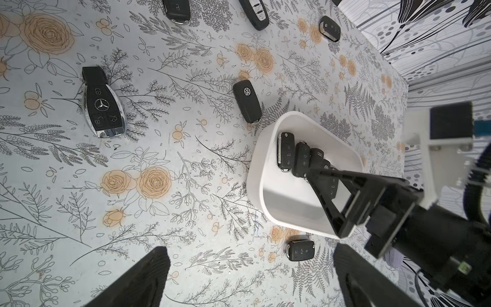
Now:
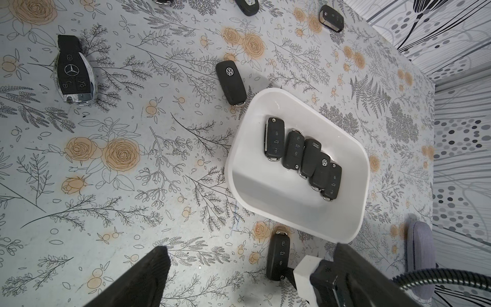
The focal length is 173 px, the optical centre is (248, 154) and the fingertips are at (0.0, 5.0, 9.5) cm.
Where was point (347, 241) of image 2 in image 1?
[348, 237]
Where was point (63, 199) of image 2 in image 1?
[105, 232]
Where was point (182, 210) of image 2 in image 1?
[212, 225]
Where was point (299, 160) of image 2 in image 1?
[307, 168]
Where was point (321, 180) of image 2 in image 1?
[323, 184]
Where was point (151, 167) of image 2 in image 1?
[181, 191]
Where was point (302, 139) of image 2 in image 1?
[308, 149]
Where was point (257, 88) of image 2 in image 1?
[269, 104]
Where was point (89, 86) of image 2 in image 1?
[120, 120]
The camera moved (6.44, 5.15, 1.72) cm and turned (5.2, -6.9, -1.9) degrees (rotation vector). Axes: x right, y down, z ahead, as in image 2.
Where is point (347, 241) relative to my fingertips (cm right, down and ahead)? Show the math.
In image 1: (348, 237)
Lens distortion: small
Without the rotation = (348, 237) rotated by (-5.2, 6.9, 1.9) degrees = (381, 270)
Parallax in x = 381 - 347 = 34 px
Pixels from centre = 381 - 248 = 133 px
Depth = (focal length · move right - pixels from centre · move ahead) / parallax = (173 · 6.44 - 133 · 1.72) / 34 = (1114.12 - 228.76) / 34 = 885.36 / 34 = 26.0 cm
Right of the camera ≈ 15.1 cm
Down from the camera ≈ 12.2 cm
Offset = (right, down, depth) - fingertips = (15.1, 12.2, 26.0) - (0.0, 5.0, 9.5) = (15.1, 7.2, 16.5) cm
Between the fingers? no
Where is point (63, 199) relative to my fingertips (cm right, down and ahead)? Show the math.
In image 1: (105, 232)
Lens distortion: small
Without the rotation = (105, 232) rotated by (-5.2, 6.9, 1.9) degrees = (129, 239)
Parallax in x = 129 - 63 = 66 px
Pixels from centre = 129 - 248 = -119 px
Depth = (focal length · move right - pixels from centre · move ahead) / parallax = (173 · 6.44 - (-119) · 1.72) / 66 = (1114.12 - (-204.68)) / 66 = 1318.8 / 66 = 20.0 cm
Right of the camera ≈ -21.5 cm
Down from the camera ≈ 4.8 cm
Offset = (right, down, depth) - fingertips = (-21.5, 4.8, 20.0) - (0.0, 5.0, 9.5) = (-21.5, -0.2, 10.5) cm
Between the fingers? no
